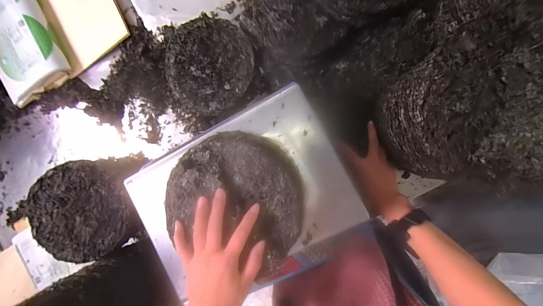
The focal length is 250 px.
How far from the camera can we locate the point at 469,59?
0.267 m

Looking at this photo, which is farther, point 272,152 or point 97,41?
point 97,41

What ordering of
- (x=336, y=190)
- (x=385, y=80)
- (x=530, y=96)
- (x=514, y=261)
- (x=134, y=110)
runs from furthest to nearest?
(x=514, y=261)
(x=134, y=110)
(x=385, y=80)
(x=336, y=190)
(x=530, y=96)

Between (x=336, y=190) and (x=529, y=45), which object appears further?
(x=336, y=190)

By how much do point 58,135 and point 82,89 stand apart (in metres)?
0.144

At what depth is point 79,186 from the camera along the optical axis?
481 mm

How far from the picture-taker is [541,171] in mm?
248

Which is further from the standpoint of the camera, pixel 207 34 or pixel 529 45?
pixel 207 34

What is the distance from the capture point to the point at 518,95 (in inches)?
9.99

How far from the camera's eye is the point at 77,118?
2.029 ft

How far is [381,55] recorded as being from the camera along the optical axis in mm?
486

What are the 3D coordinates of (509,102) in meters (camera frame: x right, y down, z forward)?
(0.247, -0.053, 0.257)

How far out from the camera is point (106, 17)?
0.667 m

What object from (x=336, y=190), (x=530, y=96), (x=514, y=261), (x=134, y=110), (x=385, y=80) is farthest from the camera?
(x=514, y=261)

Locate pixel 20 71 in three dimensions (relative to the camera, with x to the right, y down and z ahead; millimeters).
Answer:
(-587, -189, 577)

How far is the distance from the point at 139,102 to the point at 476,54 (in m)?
0.639

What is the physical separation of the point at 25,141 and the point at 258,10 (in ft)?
2.217

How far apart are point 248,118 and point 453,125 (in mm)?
262

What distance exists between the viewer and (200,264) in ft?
1.027

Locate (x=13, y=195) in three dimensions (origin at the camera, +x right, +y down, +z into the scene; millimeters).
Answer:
(-671, 111, 642)

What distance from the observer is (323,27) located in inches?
18.95

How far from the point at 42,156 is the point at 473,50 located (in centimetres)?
89.5

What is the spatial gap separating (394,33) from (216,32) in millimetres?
355
